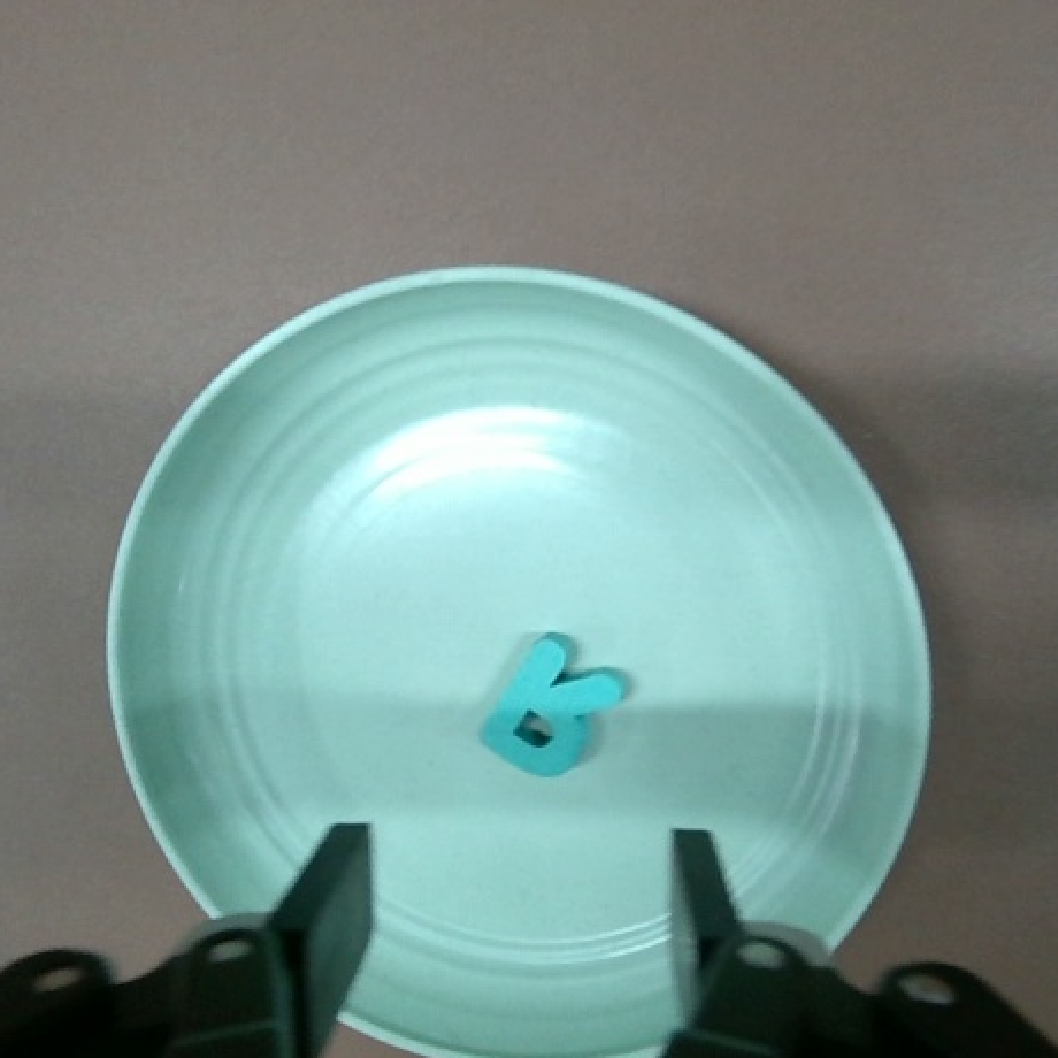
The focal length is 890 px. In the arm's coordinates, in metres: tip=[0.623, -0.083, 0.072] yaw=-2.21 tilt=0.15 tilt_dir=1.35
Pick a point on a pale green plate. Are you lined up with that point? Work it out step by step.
Pale green plate: at (458, 465)
Spot straight below the gripper: (569, 771)
Offset right in the image ≈ -0.027 m
Offset up in the image ≈ 0.077 m
Image right, in the arm's axes = (cos(yaw), sin(yaw)) = (cos(-2.21), sin(-2.21)) = (-0.597, -0.803)
Image up, in the arm's axes = (-sin(yaw), cos(yaw)) = (0.803, -0.597)
Move = offset right * image right + offset up * image up = -0.027 * (-0.597, -0.803) + 0.077 * (0.803, -0.597) = (0.078, -0.024) m
Goal = tip + move = (0.623, -0.083) + (0.078, -0.024) = (0.701, -0.107) m
Distance to move = sqrt(0.078^2 + (-0.024)^2) = 0.082 m
Lined up (within 0.02 m)? 0.082 >= 0.02, so no
